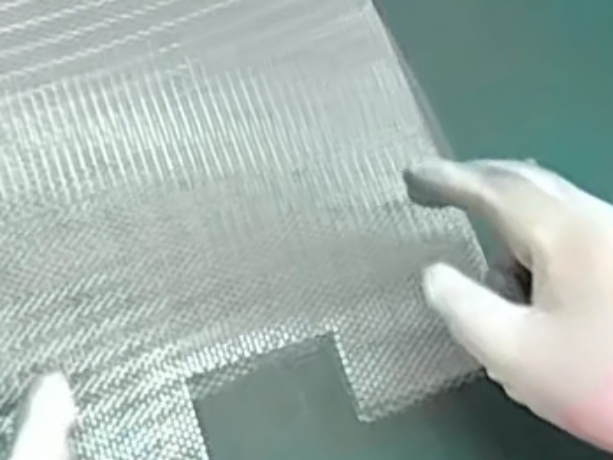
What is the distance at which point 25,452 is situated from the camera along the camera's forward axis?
36.4 centimetres

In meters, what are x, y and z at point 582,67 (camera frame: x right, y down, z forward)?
(0.155, -0.092, 0.564)

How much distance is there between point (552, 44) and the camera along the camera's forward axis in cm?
57.0

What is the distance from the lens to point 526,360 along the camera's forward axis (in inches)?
15.55

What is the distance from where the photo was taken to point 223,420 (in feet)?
1.544

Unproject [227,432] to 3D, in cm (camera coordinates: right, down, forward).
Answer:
(-3.8, 9.5, 46.9)

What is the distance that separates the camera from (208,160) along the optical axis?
0.474 meters

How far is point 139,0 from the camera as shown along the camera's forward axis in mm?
455

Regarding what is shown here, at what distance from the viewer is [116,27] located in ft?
1.481

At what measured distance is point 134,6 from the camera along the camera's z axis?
0.454m

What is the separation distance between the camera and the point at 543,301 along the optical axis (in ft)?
1.277

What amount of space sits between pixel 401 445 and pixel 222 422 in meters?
0.087

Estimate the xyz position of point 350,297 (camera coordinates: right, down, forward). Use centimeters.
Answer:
(2.1, 3.3, 48.4)
